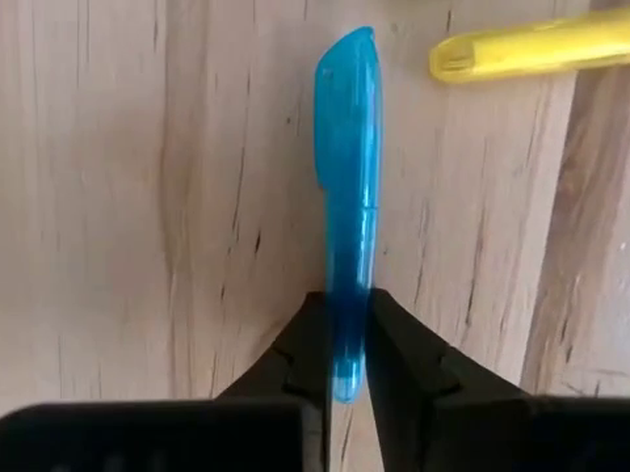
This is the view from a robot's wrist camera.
Prompt: Any idea how far the surface at <169, 70> is from the blue marker near <348, 185>? No need to be exact.
Response: 0.04 meters.

Prompt: Give me the depth of the blue marker near <348, 185>. No need to be exact.
Response: 0.08 meters.

Prompt: What depth does the camera see the surface at <591, 93> at? No need to be exact.
Response: 0.08 meters.

Prompt: Tell me how far into the scene the surface at <532, 45> sits, measured from the camera. No need to be exact.
Response: 0.08 meters.

Prompt: Tell me how far into the scene the surface at <75, 125> sits, measured from the camera. No need to be exact.
Response: 0.08 meters.

Prompt: Could you estimate how far the surface at <538, 182> is from the camera? No need to be exact.
Response: 0.08 meters.

Prompt: Estimate the real-world distance between the surface at <313, 161> and the surface at <532, 45>. No need to be exact.
Response: 0.04 meters.

Prompt: I'd like to know the distance between the surface at <587, 91> and the surface at <538, 182>. No need to be exact.
Response: 0.02 meters.

